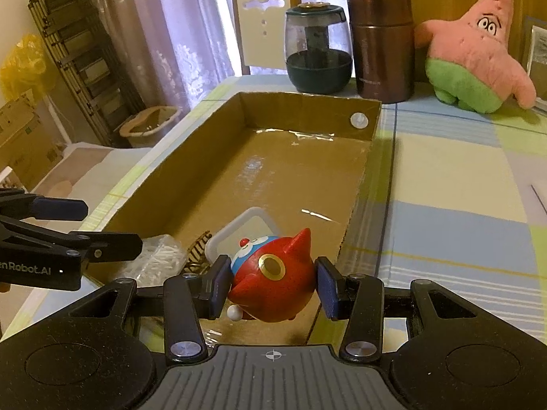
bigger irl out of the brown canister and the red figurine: the brown canister
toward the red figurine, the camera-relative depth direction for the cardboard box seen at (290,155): closer
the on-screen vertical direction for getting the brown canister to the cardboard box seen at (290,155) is down
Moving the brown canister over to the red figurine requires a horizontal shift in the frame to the left.
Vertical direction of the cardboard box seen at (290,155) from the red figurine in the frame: up
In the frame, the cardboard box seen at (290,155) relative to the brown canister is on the left.
